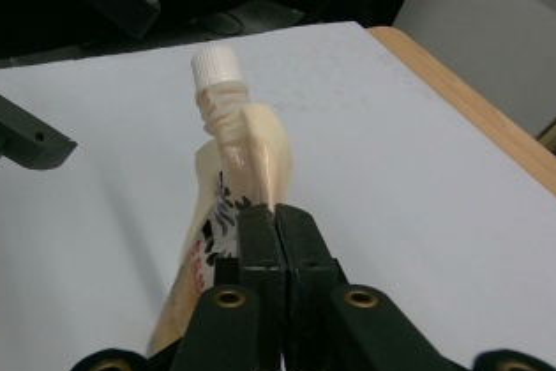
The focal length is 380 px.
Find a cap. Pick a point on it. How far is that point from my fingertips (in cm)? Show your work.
Where the fingertips would meet: at (267, 233), depth ≈ 11.2 cm
Cap: at (216, 68), depth ≈ 11.3 cm
Ahead = object depth - fingertip depth = 11.3 - 11.2 = 0.1 cm
Right of the fingertips ≈ -1.5 cm
Down from the fingertips ≈ -4.9 cm
Straight-line distance = sqrt(ahead^2 + right^2 + down^2) = sqrt(0.1^2 + (-1.5)^2 + (-4.9)^2) = 5.1 cm
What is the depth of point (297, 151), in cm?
33.2
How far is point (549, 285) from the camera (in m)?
0.280
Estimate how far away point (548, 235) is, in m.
0.309
